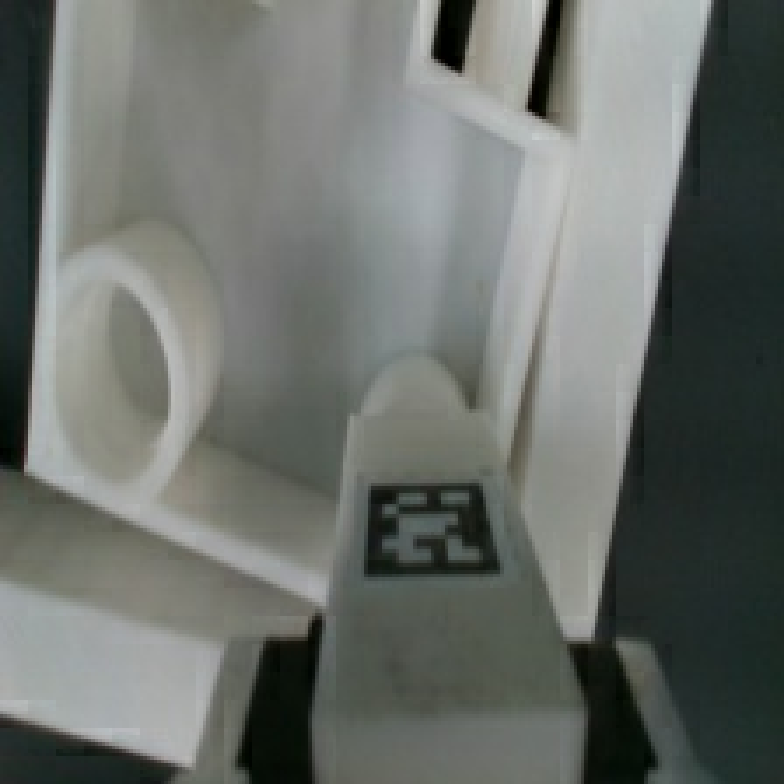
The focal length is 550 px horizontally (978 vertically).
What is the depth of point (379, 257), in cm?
14.2
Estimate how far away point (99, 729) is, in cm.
13.2
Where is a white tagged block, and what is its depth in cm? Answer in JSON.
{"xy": [446, 656], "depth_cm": 6.6}
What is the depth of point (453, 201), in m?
0.14
